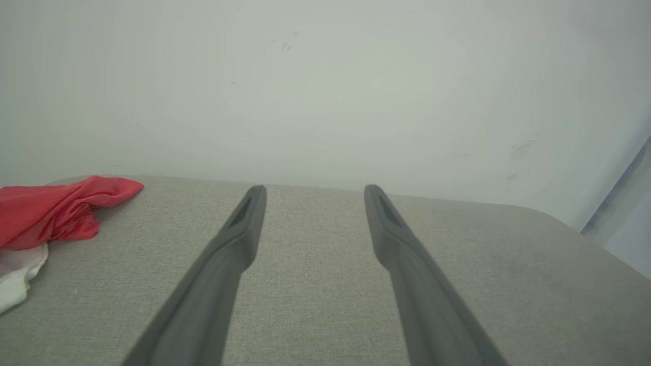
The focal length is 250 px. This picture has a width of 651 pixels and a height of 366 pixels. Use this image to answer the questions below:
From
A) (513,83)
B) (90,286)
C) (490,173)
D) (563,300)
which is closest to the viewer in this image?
(90,286)

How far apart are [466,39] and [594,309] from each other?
574 millimetres

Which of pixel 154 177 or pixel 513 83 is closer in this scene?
pixel 154 177

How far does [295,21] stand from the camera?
0.510 m

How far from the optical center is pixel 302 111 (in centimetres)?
58.9

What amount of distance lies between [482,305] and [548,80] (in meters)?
0.702

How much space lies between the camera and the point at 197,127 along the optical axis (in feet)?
1.869

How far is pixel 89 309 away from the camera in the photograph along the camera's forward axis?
211 millimetres

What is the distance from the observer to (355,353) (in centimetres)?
21.9

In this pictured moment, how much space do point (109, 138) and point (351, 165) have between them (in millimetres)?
578

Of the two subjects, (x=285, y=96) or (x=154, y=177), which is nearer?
(x=154, y=177)

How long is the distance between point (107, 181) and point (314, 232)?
11.46 inches

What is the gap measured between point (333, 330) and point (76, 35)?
2.265 ft

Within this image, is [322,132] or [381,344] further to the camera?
[322,132]

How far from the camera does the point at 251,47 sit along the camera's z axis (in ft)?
1.700

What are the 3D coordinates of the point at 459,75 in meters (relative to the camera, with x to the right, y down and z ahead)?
(0.340, -0.248, 0.613)

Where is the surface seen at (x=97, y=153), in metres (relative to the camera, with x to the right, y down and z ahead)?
(-0.524, -0.049, 0.562)

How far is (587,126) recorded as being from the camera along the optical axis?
0.743 meters

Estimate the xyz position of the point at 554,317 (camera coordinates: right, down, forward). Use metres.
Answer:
(0.287, 0.177, 0.291)

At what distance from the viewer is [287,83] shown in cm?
55.9

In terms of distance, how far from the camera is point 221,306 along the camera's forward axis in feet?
0.209

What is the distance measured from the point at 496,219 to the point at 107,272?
2.109 feet

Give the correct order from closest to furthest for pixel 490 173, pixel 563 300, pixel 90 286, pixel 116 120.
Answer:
pixel 90 286
pixel 563 300
pixel 116 120
pixel 490 173
